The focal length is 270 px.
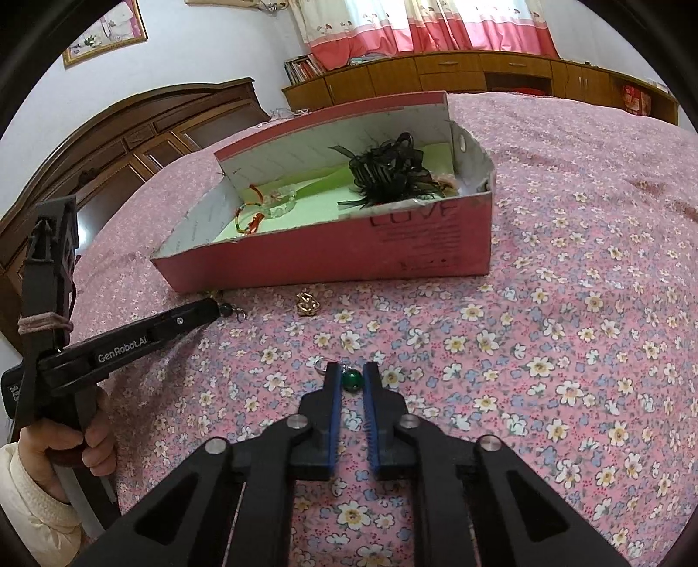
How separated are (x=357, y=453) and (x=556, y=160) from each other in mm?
309

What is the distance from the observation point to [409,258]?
0.466 ft

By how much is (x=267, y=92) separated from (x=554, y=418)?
2421 millimetres

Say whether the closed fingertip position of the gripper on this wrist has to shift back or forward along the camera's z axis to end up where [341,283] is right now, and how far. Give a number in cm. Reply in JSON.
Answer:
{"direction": "forward", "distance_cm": 3.9}

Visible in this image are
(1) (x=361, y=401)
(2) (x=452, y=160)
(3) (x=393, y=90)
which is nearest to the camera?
(1) (x=361, y=401)

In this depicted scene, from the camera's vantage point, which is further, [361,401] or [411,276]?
[411,276]

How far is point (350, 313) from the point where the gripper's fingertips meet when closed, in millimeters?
37

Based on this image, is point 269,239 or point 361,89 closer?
point 269,239

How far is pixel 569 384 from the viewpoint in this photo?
8.0 centimetres

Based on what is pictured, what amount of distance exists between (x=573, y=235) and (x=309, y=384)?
18.4 cm

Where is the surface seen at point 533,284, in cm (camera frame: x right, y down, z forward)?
(9.8, -1.0, 11.9)

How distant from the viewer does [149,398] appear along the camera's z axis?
0.154m

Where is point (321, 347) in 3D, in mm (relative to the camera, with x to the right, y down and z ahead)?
(-15, 23, 140)

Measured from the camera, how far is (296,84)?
5.550 ft

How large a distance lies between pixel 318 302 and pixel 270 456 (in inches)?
4.30

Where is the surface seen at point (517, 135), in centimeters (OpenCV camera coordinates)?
(21.6, -21.7, 24.6)

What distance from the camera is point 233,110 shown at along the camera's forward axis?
122.2 centimetres

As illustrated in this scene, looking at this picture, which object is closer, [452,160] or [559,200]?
[559,200]

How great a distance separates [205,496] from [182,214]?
0.539m

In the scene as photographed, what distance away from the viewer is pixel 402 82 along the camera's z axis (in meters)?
1.502

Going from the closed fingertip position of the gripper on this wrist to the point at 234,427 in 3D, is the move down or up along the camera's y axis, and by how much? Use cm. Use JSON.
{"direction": "down", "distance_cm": 2.8}

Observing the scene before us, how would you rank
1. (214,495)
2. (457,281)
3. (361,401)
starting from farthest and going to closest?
(457,281), (361,401), (214,495)

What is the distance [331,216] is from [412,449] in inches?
7.93

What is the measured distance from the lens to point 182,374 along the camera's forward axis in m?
0.161

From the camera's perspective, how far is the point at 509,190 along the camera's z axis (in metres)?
0.177

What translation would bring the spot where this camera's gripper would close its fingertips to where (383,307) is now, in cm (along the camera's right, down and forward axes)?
(1.7, -3.4, 1.6)

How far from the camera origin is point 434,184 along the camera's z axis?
0.671 feet
